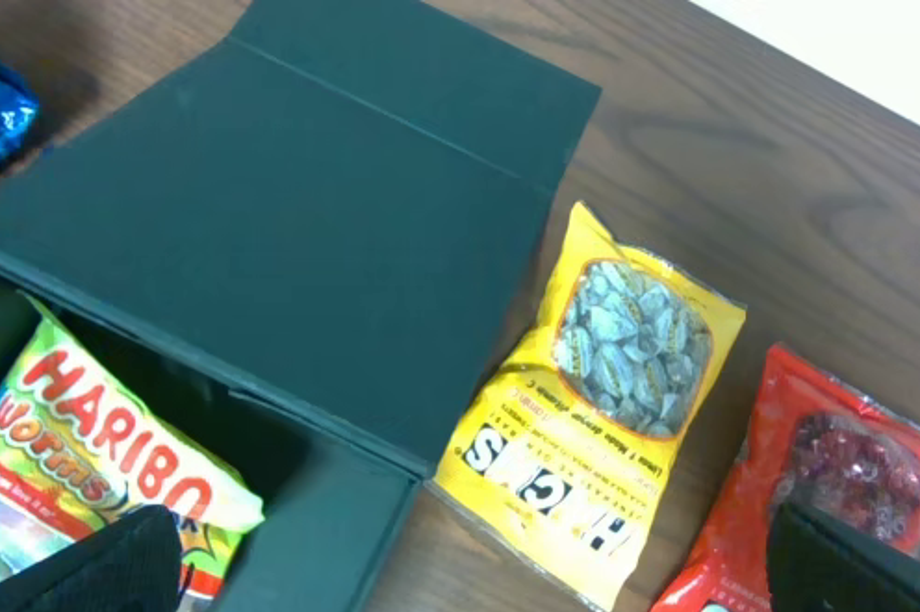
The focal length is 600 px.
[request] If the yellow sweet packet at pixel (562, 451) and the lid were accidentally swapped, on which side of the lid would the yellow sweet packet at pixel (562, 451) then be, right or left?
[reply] left
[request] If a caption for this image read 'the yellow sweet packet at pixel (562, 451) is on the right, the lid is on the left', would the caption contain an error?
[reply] no
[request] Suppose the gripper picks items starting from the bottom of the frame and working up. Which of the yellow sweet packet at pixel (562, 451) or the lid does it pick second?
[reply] the lid
